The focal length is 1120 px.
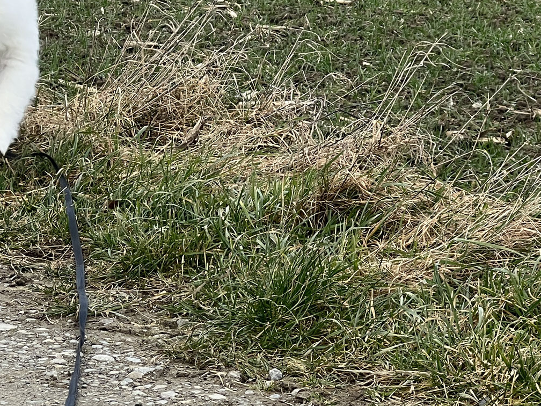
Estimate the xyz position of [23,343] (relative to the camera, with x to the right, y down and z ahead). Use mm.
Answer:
(-944, 537, 4272)

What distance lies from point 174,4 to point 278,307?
488 centimetres

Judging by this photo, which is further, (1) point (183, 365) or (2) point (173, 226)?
(2) point (173, 226)

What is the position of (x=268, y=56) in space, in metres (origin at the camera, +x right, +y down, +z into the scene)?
(-0.02, -1.01, 7.68)

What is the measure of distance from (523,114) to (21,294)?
11.6ft

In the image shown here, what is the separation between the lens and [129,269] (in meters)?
4.76

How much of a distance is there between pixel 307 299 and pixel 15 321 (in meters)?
1.16

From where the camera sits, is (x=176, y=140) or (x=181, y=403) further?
(x=176, y=140)

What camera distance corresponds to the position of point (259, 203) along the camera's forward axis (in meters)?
5.00

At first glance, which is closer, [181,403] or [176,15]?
[181,403]

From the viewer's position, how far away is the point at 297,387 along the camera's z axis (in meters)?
4.04

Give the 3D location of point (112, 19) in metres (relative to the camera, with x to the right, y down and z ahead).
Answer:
(-1.17, -1.36, 8.28)

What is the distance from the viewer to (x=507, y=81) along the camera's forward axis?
24.1 ft

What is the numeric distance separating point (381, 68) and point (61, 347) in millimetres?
3902

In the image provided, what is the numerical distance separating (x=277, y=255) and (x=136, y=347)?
0.71 m

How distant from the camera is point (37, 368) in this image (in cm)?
409

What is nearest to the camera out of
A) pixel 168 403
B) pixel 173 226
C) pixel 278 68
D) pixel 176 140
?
pixel 168 403

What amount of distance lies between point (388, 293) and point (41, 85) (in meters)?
3.13

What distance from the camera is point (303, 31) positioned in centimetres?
827

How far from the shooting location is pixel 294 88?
21.6 feet

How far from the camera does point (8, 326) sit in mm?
4395

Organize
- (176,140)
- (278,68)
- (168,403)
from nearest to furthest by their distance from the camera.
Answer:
(168,403) < (176,140) < (278,68)

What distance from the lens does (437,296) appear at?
14.7ft
